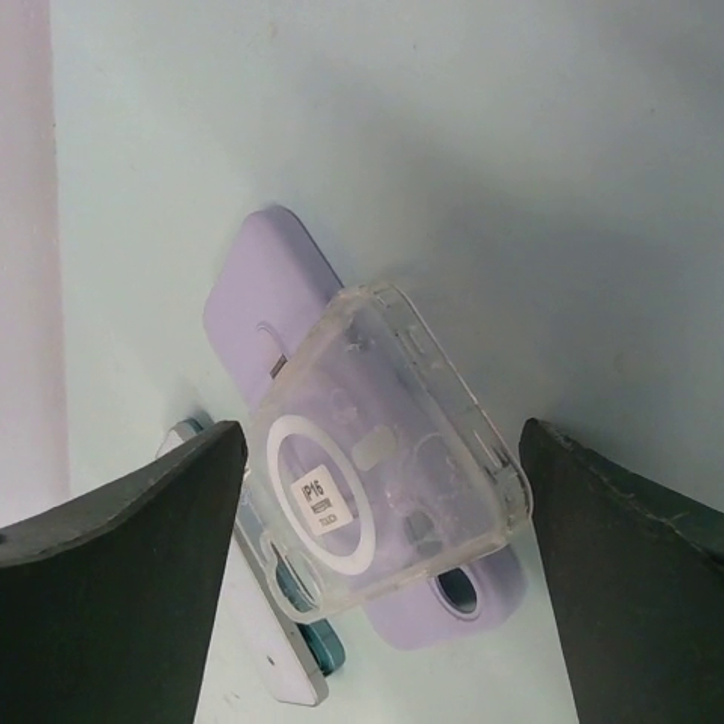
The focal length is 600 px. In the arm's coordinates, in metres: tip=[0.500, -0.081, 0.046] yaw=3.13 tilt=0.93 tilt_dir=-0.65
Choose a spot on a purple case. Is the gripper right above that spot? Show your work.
Purple case: at (267, 288)
Where the gripper would land: (456, 387)
Gap right in the picture ~ -0.071 m
Gap up in the picture ~ 0.017 m
Picture right, in the arm's axes = (cos(yaw), sin(yaw)) = (cos(3.13), sin(3.13)) = (-1.000, 0.012)
Picture up, in the arm's axes = (-sin(yaw), cos(yaw)) = (-0.012, -1.000)
Move = gap right * picture right + gap up * picture up = -0.071 * (-1.000, 0.012) + 0.017 * (-0.012, -1.000) = (0.071, -0.018) m
Goal = tip + move = (0.500, -0.081) + (0.071, -0.018) = (0.571, -0.099) m
Length of the move = sqrt(0.071**2 + (-0.018)**2) = 0.073 m
Lined up (within 0.02 m)? 0.073 >= 0.02, so no
